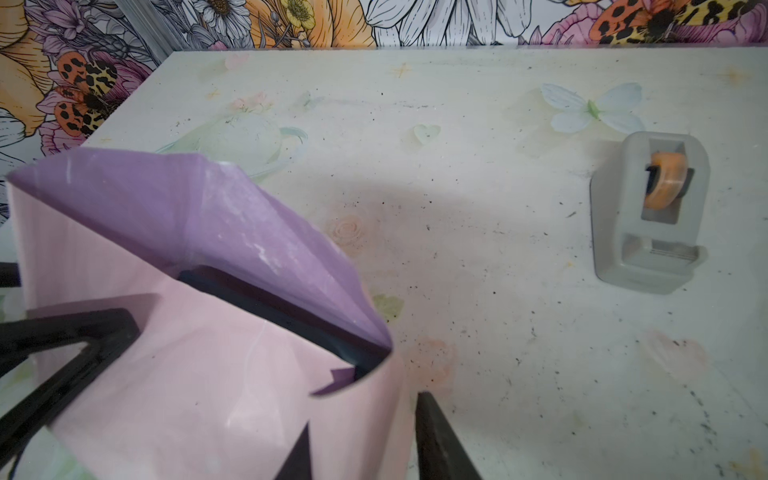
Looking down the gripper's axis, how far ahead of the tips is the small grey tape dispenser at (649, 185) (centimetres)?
~14.5 cm.
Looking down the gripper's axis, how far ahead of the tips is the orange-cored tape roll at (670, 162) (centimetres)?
~14.1 cm.
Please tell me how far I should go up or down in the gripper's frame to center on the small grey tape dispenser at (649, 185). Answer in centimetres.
Up: 3.8 cm.
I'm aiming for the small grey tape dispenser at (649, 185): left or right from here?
Right.
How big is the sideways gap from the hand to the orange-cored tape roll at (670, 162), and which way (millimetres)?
Right: 218 mm.
